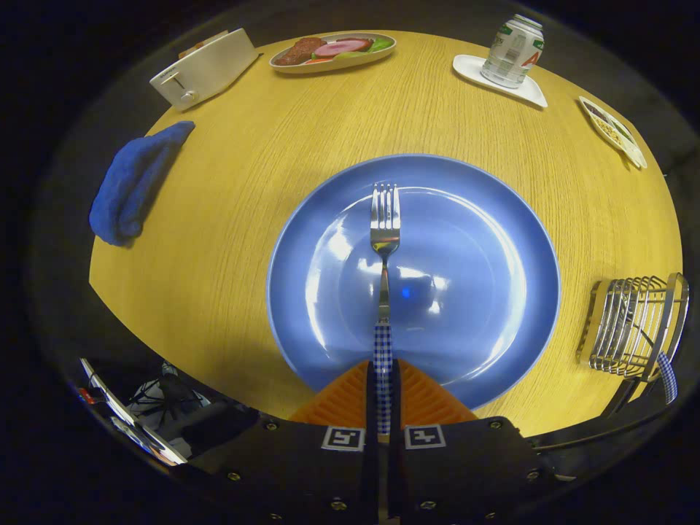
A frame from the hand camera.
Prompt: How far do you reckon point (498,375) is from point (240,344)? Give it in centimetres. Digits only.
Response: 20.4

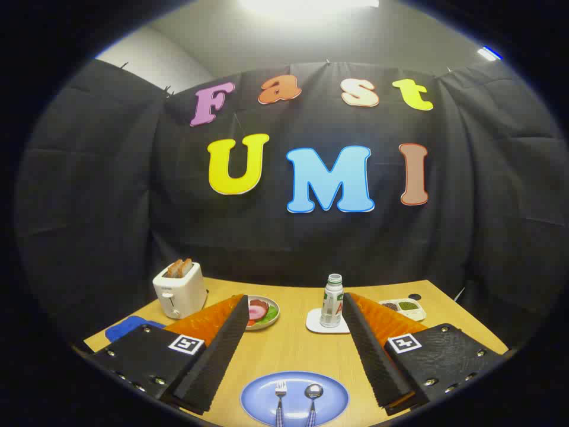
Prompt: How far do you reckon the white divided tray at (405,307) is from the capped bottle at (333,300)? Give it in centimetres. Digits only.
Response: 31.2

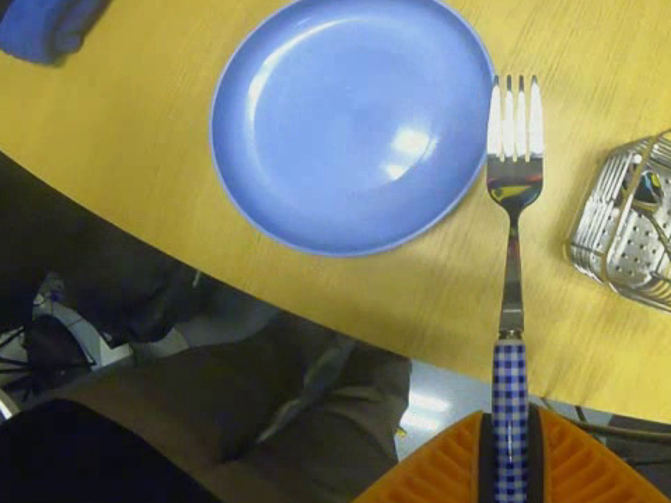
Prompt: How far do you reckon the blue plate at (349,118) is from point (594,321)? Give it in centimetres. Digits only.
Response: 24.3

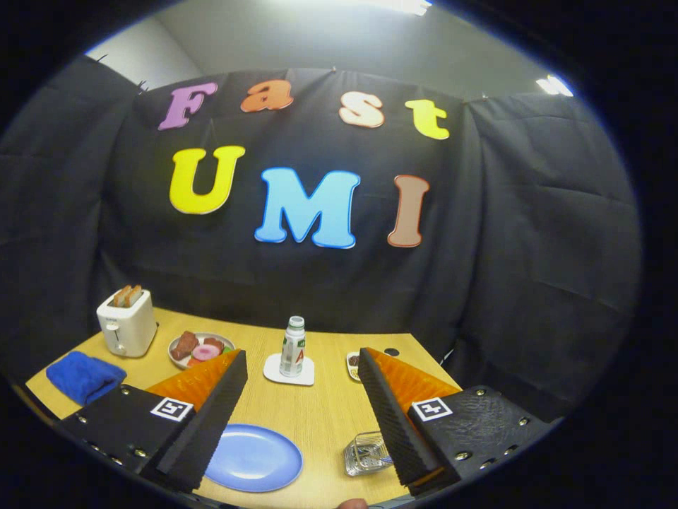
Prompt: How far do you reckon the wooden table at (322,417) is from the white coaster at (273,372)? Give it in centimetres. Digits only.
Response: 19.9

